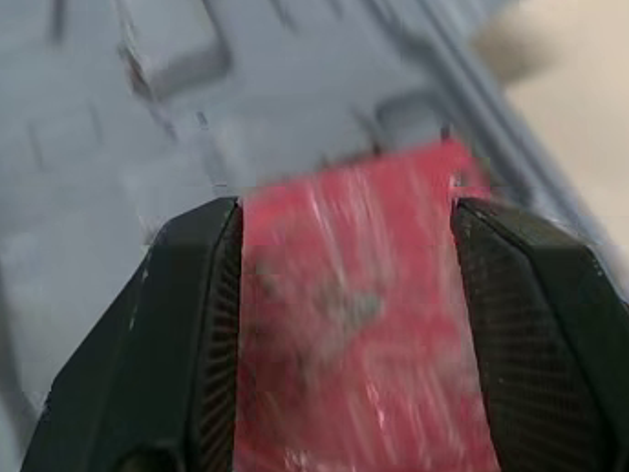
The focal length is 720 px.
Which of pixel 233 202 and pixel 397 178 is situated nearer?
pixel 233 202

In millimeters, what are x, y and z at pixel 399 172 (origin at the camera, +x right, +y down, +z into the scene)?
(14, -11, 121)

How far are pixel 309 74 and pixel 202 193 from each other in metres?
0.033

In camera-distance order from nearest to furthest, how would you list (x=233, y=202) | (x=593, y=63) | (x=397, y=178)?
(x=233, y=202)
(x=397, y=178)
(x=593, y=63)

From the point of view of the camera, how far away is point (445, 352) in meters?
0.107

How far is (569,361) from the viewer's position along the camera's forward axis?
0.066m

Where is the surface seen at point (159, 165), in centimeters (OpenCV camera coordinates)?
(-2.9, -1.3, 13.2)

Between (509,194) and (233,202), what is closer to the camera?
(233,202)

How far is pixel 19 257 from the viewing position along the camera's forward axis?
13.1 centimetres

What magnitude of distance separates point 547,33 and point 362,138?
0.054m

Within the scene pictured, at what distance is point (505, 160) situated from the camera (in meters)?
0.123

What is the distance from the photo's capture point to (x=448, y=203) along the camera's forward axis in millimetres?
117

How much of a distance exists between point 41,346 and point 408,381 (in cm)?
6.3

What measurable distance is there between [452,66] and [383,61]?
0.014m

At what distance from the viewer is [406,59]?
0.448 feet

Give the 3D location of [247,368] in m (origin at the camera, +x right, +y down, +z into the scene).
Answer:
(-0.010, 0.019, 0.107)

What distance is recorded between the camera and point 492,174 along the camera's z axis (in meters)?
0.127

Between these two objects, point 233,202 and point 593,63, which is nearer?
point 233,202

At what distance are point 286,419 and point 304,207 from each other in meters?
0.034

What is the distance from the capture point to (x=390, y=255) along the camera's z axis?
0.375 feet

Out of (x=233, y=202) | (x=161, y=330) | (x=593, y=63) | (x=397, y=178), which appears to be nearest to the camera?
(x=161, y=330)

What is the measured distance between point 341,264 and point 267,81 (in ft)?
0.147

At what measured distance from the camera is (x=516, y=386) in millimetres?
80
